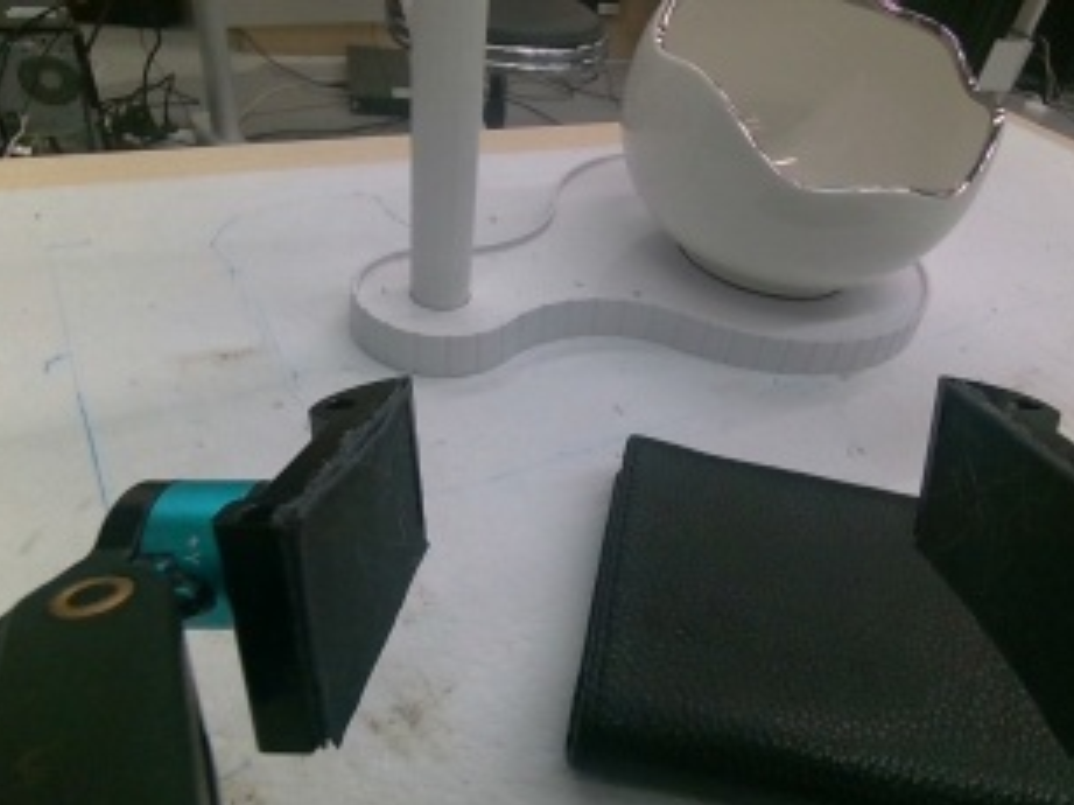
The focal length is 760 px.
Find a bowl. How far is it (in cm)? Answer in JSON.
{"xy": [813, 127], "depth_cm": 33.6}
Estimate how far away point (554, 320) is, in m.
0.270
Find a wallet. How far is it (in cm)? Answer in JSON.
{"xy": [799, 680], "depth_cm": 16.4}
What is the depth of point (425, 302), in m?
0.252
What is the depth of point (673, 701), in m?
0.155
